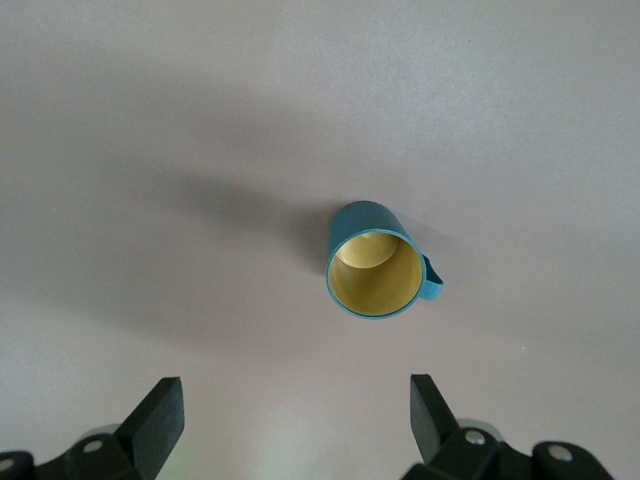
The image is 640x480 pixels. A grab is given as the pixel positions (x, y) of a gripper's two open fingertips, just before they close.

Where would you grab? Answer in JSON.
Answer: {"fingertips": [[324, 245], [409, 225]]}

